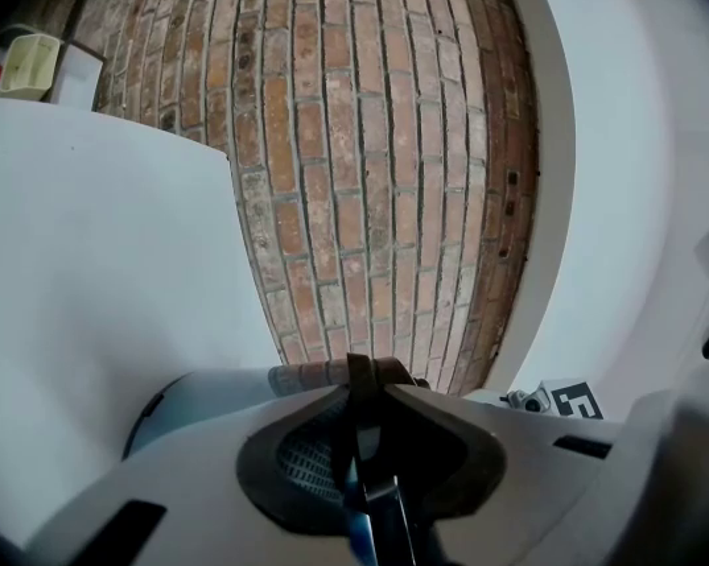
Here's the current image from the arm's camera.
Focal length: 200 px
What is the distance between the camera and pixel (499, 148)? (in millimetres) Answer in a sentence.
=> Pixel (499, 148) lies at roughly 346 mm from the camera.
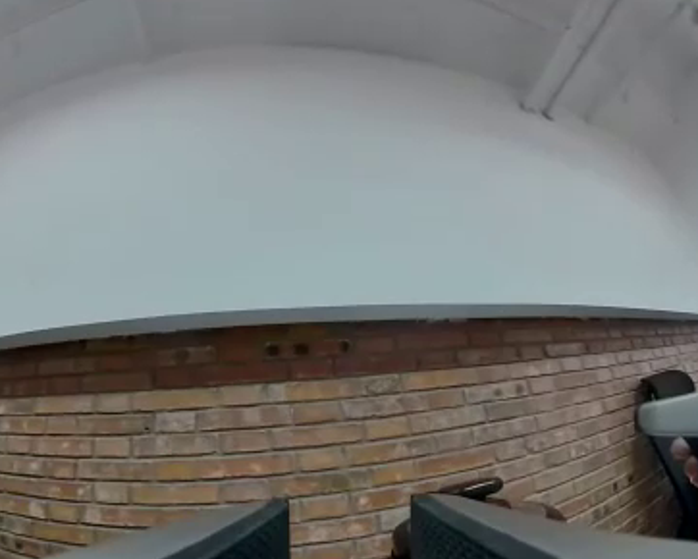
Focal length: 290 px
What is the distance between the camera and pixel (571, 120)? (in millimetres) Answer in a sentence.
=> Pixel (571, 120) lies at roughly 1794 mm from the camera.
